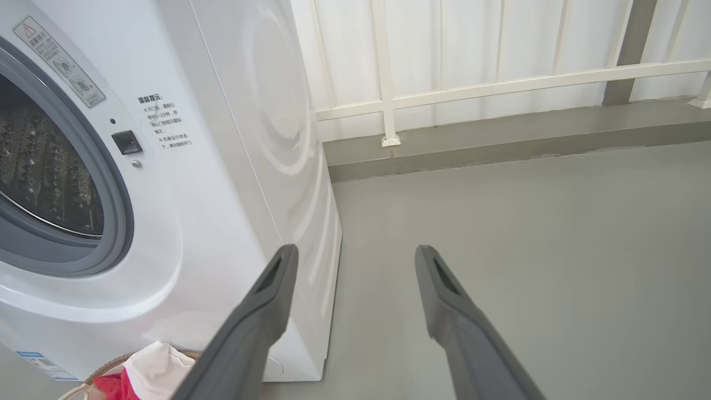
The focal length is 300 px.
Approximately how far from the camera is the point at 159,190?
32.2 cm

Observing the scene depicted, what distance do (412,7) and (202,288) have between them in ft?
3.557

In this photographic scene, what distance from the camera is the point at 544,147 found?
1.062m

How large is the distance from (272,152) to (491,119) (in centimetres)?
112.8

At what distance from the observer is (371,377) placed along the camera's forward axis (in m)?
0.526

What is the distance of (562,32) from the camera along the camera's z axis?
1032 millimetres

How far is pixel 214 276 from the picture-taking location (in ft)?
1.207

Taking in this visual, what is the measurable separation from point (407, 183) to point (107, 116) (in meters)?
0.903

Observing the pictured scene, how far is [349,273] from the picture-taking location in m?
0.752

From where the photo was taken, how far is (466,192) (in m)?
0.968

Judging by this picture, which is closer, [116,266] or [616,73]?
[116,266]

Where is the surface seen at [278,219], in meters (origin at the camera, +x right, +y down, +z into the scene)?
(-0.106, 0.026, 0.403)

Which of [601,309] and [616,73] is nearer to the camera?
[601,309]

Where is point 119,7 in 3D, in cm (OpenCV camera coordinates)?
(-18.1, -14.8, 21.5)

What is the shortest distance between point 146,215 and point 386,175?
88.7 cm

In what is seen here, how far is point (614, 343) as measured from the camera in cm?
50.2

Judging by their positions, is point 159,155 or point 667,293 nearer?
point 159,155

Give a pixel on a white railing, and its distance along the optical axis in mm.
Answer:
[504,79], 1147 mm
